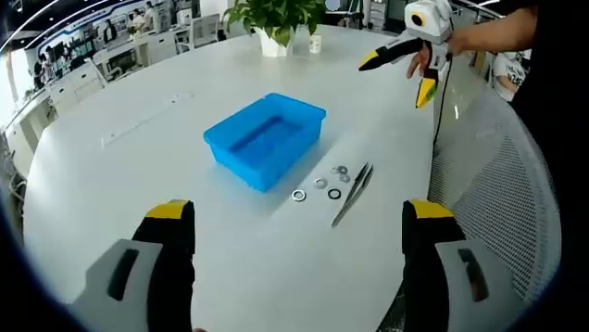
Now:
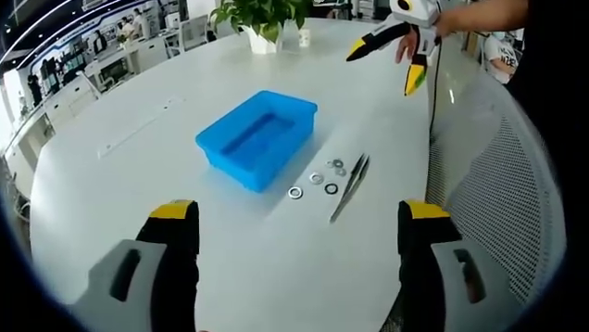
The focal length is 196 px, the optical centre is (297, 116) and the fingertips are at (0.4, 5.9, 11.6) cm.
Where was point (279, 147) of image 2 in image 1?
[285, 150]
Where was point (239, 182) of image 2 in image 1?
[244, 180]
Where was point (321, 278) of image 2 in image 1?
[321, 280]
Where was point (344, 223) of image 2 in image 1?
[346, 227]
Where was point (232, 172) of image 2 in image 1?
[238, 171]
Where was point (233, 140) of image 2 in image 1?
[240, 139]
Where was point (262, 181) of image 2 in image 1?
[267, 181]
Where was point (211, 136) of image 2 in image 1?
[219, 134]
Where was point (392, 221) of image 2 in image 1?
[392, 228]
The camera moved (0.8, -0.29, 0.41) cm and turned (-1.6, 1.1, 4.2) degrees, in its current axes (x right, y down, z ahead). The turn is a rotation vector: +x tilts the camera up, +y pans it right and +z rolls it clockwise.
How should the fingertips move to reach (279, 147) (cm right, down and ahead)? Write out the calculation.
Match in image 1: (285, 150)
Lens distortion: small
Corrected for the turn = (285, 150) rotated by (1.6, -1.1, -4.2) degrees = (284, 145)
Shift in x = 284 - 279 = 5 px, too small to triangulate
Estimated depth ≈ 25.5 cm
Right of the camera ≈ -2.4 cm
Down from the camera ≈ 4.2 cm
From the fingertips = (right, down, depth) - fingertips = (-2.4, 4.2, 25.5) - (0.4, 5.9, 11.6) = (-2.8, -1.7, 13.9) cm
If I closed now, would that point be between the fingertips? no
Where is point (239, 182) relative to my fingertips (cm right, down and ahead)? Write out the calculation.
Match in image 1: (244, 180)
Lens distortion: small
Corrected for the turn = (244, 180) rotated by (1.6, -1.1, -4.2) degrees = (245, 178)
Shift in x = 245 - 239 = 6 px, too small to triangulate
Estimated depth ≈ 25.9 cm
Right of the camera ≈ -8.2 cm
Down from the camera ≈ 9.4 cm
From the fingertips = (right, down, depth) - fingertips = (-8.2, 9.4, 25.9) - (0.4, 5.9, 11.6) = (-8.6, 3.5, 14.3) cm
If I closed now, would that point be between the fingertips? no
